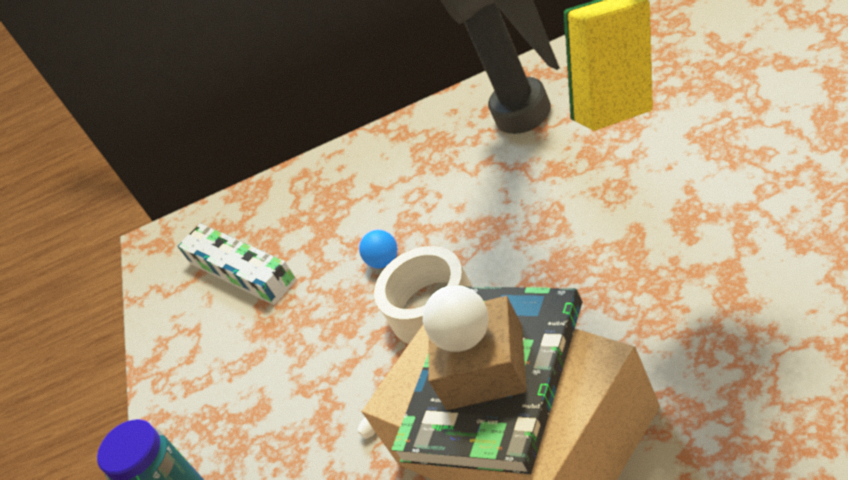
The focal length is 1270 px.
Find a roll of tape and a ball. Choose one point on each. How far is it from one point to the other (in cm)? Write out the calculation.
Roll of tape: at (412, 280), depth ≈ 140.2 cm
Ball: at (455, 318), depth ≈ 107.0 cm
Difference in the image plane ≈ 4.5 cm
Depth difference = 140.2 - 107.0 = 33.2 cm
Distance = sqrt(difference in the image plane^2 + depth difference^2) = sqrt(4.5^2 + 33.2^2) = 33.5 cm
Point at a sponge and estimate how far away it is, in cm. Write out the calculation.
Pixel: (608, 61)
Opposite edges: (567, 66), (651, 63)
Size in the image = sqrt((651 - 567)^2 + (66 - 63)^2) = 84 px
True size ≈ 7.5 cm
Depth = focal length * true size / size in the image = 1270 * 7.5 / 84 = 113.4 cm
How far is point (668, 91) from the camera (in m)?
1.481
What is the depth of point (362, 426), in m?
1.288
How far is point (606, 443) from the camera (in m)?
1.126
